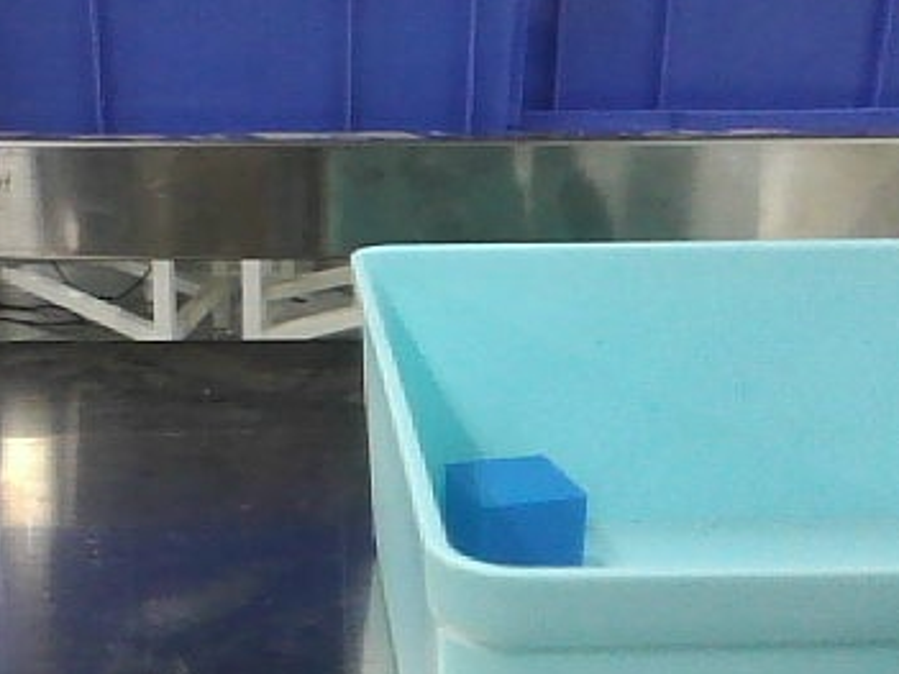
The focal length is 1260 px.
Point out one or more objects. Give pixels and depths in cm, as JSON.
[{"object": "blue crate", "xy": [636, 21], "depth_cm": 78.5}, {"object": "blue foam cube", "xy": [528, 508], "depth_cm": 38.2}, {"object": "white metal frame", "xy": [157, 298], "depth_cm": 288.5}, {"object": "blue crate", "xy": [29, 24], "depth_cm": 68.1}]
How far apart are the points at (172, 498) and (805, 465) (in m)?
0.36
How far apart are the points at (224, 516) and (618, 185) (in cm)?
27.2
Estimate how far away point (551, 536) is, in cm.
38.5
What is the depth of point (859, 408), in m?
0.43
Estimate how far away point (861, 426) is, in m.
0.44
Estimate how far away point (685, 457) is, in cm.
43.6
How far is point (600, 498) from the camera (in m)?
0.44
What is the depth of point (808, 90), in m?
0.80
